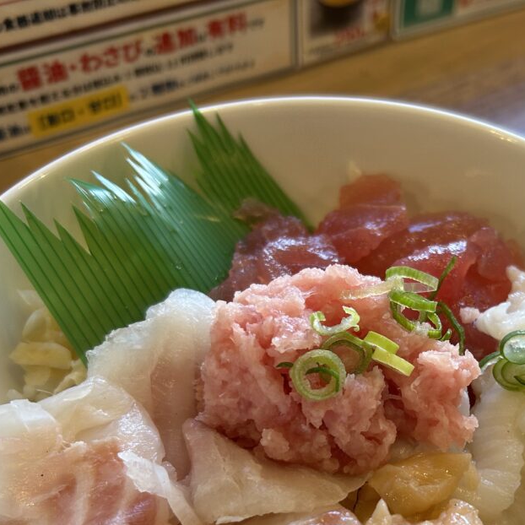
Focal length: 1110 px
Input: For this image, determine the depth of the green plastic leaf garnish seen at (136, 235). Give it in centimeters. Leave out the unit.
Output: 24.5
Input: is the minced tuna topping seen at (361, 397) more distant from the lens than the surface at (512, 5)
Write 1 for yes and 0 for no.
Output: 0
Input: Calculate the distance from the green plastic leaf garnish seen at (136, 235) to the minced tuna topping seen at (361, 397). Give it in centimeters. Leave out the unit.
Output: 7.4
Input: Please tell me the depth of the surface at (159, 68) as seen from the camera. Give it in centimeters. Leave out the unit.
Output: 32.5
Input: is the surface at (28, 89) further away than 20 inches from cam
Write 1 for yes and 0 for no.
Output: 0
